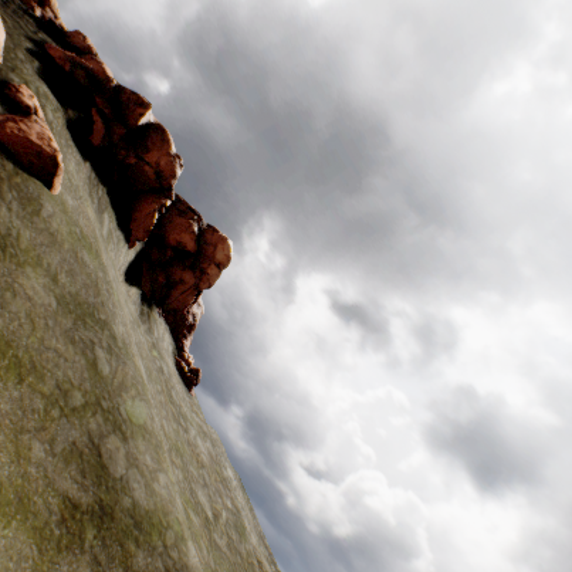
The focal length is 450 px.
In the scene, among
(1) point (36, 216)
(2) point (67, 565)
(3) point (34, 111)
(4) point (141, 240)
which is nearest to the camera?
(2) point (67, 565)

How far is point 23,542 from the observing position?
971 centimetres

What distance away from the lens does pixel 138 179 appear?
26.1m

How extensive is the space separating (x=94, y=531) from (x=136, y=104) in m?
22.3

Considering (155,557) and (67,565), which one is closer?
(67,565)

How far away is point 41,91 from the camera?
19.2 metres

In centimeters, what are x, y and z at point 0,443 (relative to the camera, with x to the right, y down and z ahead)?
(-632, 341, 1014)

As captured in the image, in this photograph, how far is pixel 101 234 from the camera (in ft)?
70.8

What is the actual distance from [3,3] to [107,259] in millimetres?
15092

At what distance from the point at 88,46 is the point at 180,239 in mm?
14211

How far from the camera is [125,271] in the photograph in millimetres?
26771

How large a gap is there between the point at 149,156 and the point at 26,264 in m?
14.7

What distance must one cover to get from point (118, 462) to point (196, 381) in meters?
21.3

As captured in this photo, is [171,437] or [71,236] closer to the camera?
[71,236]

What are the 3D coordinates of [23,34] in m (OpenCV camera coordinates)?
(-13.12, -12.49, 21.36)

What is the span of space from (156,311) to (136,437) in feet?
56.6

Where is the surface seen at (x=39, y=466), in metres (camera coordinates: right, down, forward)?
(-6.00, 4.28, 11.15)

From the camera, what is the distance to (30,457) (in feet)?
36.0

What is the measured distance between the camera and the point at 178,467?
23634mm

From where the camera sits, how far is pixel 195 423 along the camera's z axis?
31.2 meters

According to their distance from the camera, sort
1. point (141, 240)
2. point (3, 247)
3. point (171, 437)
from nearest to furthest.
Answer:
1. point (3, 247)
2. point (171, 437)
3. point (141, 240)

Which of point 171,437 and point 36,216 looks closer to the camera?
point 36,216

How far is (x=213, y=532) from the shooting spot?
966 inches
